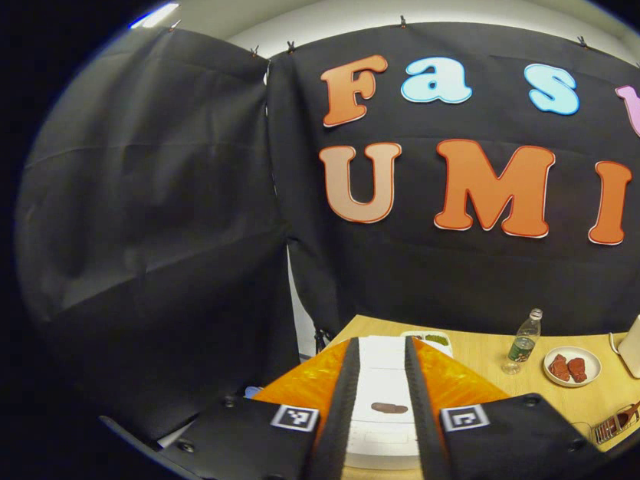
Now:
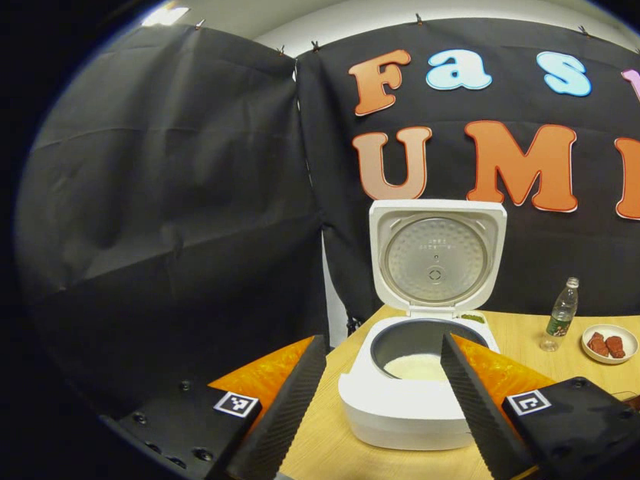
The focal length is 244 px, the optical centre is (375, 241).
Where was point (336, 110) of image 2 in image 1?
[306, 118]
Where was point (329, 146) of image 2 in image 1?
[296, 157]
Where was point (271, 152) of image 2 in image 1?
[235, 165]
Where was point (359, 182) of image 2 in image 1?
[325, 198]
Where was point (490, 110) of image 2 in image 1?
[467, 127]
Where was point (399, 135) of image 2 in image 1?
[368, 150]
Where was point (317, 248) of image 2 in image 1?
[283, 263]
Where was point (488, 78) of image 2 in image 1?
[468, 91]
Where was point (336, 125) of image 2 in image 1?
[304, 134]
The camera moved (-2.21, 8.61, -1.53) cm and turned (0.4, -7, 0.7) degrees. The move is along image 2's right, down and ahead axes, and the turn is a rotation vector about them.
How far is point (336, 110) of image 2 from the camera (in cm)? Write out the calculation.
Match in image 1: (306, 118)
Lens distortion: too large to triangulate
Estimated depth: about 99.9 cm
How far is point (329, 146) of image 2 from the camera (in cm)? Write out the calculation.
Match in image 1: (296, 157)
Lens distortion: too large to triangulate
Estimated depth: about 105.9 cm
